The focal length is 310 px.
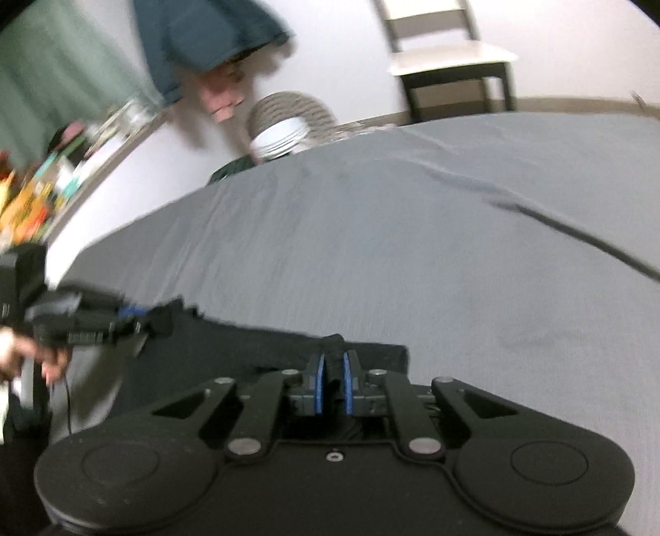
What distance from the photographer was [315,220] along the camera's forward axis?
0.314 metres

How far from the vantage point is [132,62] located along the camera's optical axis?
33.25 inches

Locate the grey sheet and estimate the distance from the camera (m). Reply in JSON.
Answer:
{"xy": [413, 247], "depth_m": 0.240}

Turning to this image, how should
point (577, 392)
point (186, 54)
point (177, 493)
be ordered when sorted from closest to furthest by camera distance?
1. point (177, 493)
2. point (577, 392)
3. point (186, 54)

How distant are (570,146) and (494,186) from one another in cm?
13.0

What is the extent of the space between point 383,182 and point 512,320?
199mm

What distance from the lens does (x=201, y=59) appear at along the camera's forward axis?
0.836m

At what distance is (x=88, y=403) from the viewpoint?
29.8 centimetres

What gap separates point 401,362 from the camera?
180 millimetres

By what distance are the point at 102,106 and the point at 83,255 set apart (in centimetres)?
79.7

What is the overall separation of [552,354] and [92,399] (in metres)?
0.505

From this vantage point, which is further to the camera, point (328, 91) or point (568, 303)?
point (328, 91)

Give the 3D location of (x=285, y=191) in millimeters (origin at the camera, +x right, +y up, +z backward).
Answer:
(-62, 118, -373)

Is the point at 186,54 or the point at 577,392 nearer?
the point at 577,392

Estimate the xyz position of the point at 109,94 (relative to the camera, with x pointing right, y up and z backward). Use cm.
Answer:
(-97.8, 82.4, -84.8)

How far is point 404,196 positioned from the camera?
280 millimetres

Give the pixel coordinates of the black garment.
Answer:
(231,349)

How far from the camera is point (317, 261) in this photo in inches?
10.93

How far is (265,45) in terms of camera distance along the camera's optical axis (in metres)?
1.095
